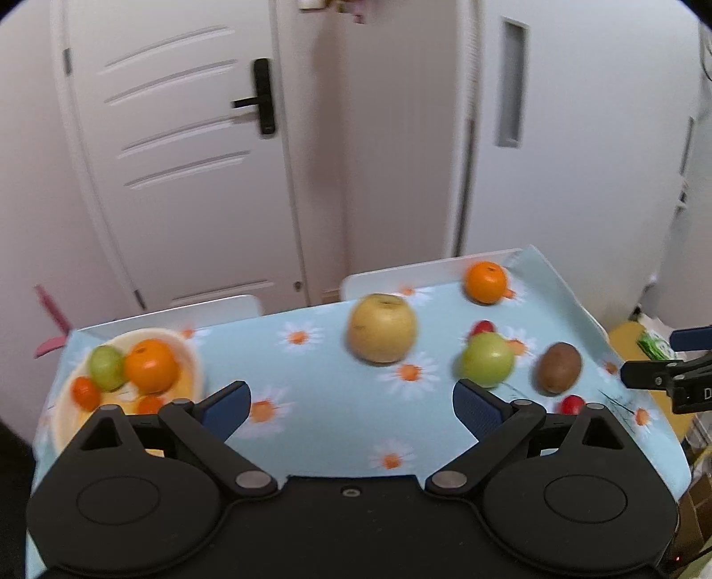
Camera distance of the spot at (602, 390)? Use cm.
Roughly 29.4 cm from the viewpoint.
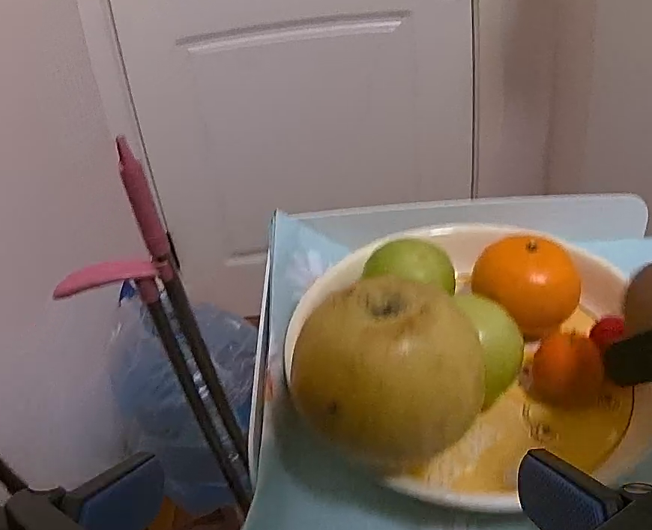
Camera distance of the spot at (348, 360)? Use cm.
Roughly 18.2 cm from the viewpoint.
